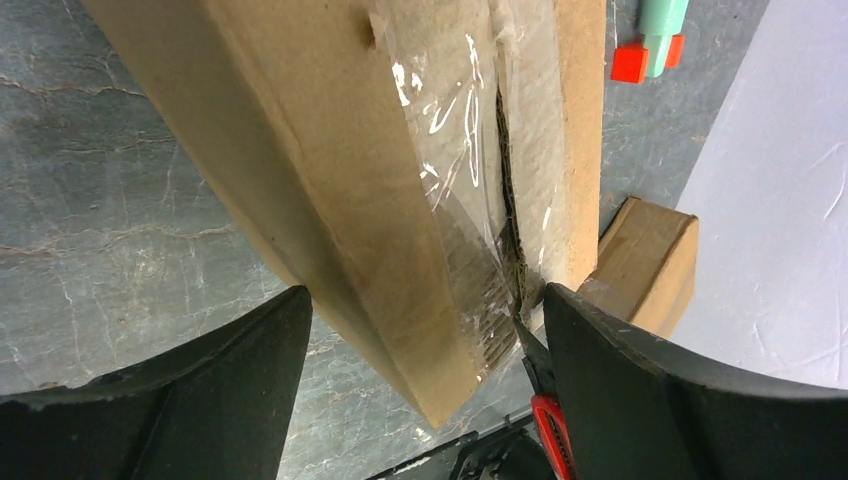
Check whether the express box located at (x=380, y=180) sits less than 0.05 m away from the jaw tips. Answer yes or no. no
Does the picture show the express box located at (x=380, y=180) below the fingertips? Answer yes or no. no
